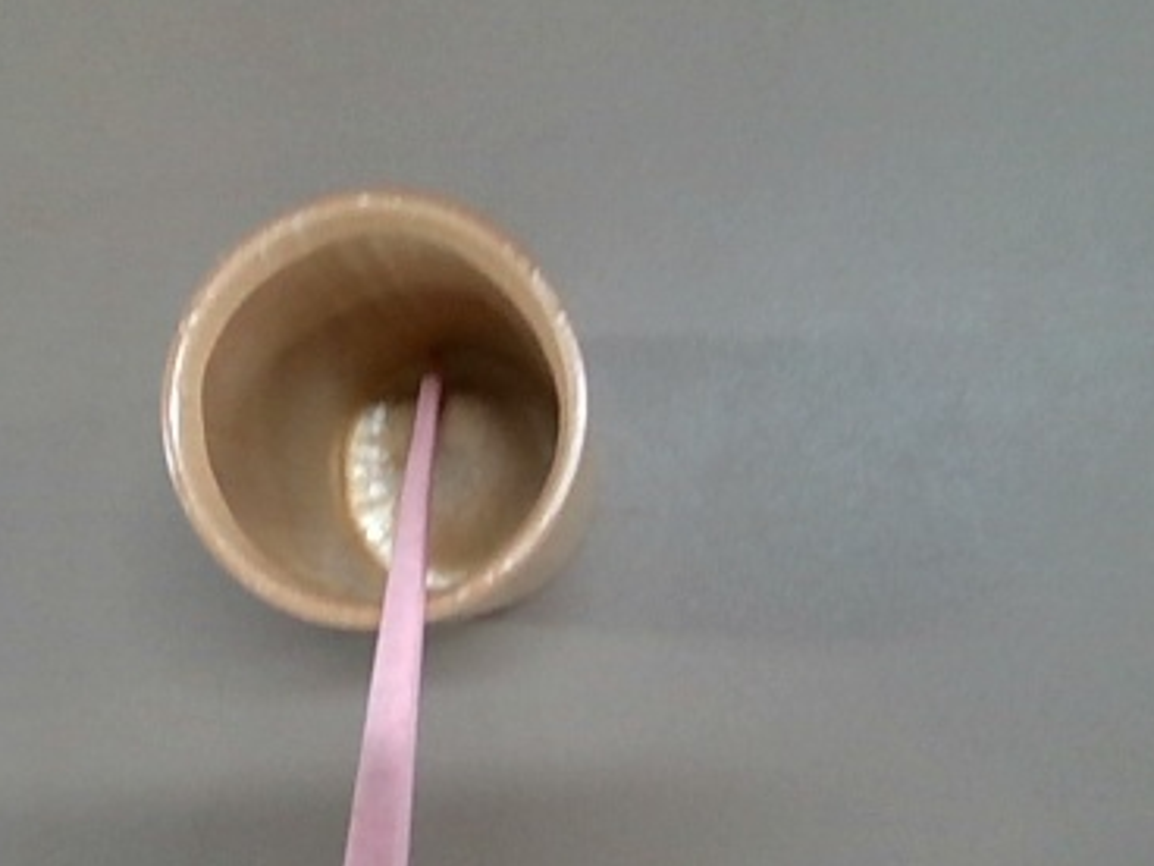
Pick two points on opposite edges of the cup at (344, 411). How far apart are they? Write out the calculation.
True size ≈ 8.3 cm
Edges: (163, 423), (585, 396)
Size in pixels = sqrt((585 - 163)^2 + (423 - 396)^2) = 423 px
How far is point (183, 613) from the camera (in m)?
0.36
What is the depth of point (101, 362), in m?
0.36
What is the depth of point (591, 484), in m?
0.34
